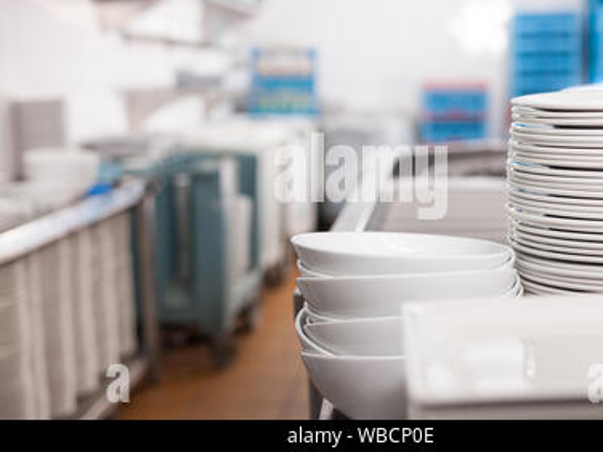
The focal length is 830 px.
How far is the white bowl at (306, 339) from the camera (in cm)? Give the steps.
Opposite edges: (301, 308), (329, 354)
Actual span ≈ 6.2 cm
Apparent span = √((329 - 301)² + (354 - 308)²) = 54 px
Distance from the camera = focal length × actual span / apparent span = 830 × 6.2 / 54 = 95.3 cm
